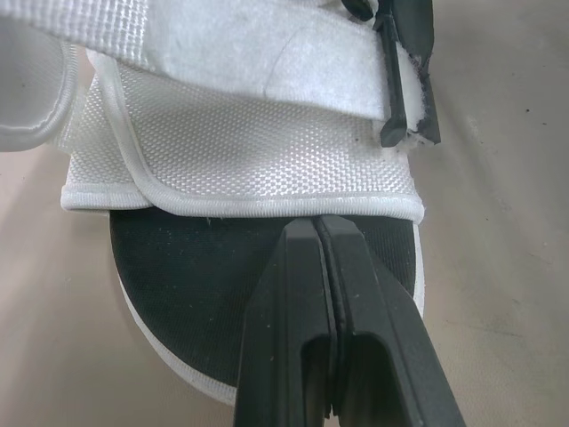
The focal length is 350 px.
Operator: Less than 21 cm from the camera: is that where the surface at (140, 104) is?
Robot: yes
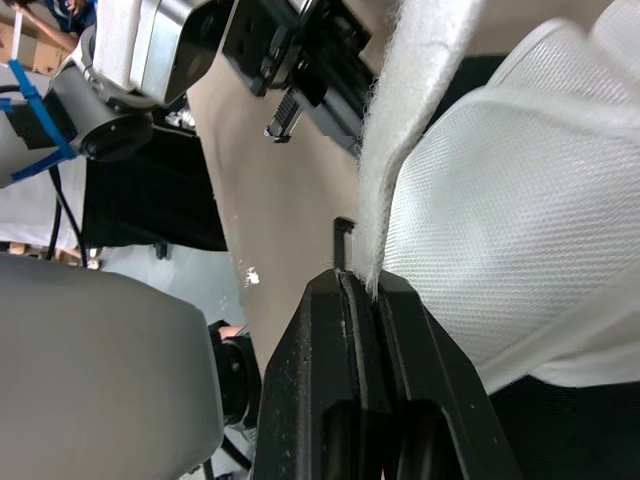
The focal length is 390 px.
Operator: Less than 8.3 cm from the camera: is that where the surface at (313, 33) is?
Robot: no
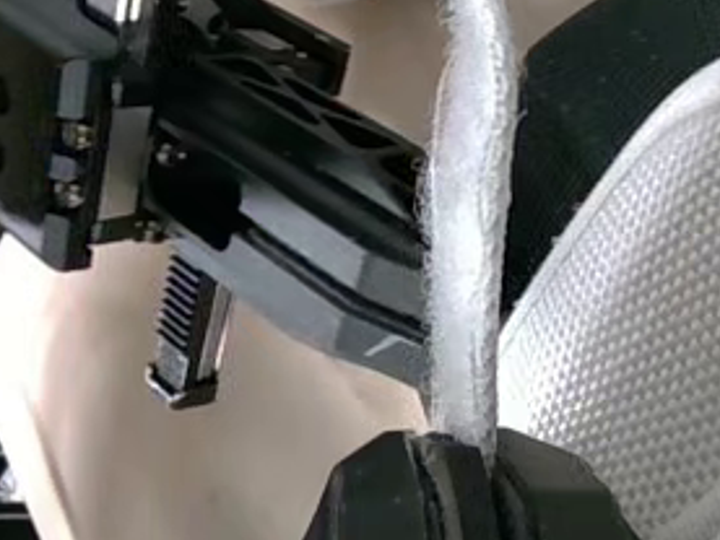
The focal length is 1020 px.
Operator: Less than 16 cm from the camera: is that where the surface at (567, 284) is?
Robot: yes
